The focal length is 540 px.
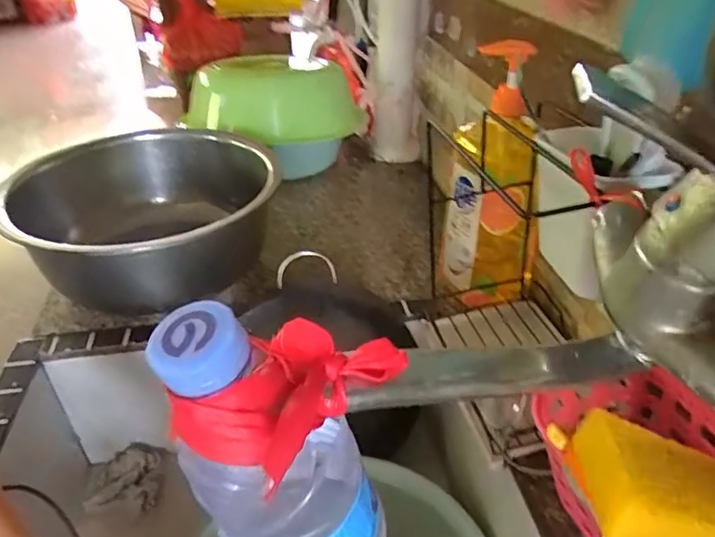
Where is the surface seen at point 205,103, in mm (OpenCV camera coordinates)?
(-274, -296, 988)

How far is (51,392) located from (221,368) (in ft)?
1.797

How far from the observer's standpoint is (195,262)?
67.3 cm

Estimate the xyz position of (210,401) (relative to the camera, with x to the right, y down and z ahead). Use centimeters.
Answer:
(-5.0, 4.5, 18.4)

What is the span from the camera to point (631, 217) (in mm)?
306

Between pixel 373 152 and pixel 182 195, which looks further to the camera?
pixel 373 152

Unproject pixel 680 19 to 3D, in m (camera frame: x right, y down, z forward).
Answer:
(0.236, -0.182, 0.400)

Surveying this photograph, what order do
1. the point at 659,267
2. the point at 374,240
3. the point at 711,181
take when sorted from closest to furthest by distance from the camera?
the point at 711,181, the point at 659,267, the point at 374,240

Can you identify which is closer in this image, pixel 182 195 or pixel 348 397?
pixel 348 397

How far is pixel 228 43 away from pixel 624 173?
1128mm

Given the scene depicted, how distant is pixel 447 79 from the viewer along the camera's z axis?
3.087 feet

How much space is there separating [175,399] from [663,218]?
213mm

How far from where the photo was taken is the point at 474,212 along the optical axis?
0.590 meters

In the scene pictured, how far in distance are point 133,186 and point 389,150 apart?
19.59 inches

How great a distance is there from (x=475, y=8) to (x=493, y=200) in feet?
1.073

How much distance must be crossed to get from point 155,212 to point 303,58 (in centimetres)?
62.0

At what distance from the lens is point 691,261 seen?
0.229 metres

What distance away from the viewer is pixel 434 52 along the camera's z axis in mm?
949

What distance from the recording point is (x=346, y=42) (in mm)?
1229

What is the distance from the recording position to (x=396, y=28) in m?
1.027

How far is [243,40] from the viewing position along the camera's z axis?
4.240ft

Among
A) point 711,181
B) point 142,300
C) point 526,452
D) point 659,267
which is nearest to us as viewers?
point 711,181

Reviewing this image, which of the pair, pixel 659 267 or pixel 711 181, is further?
pixel 659 267
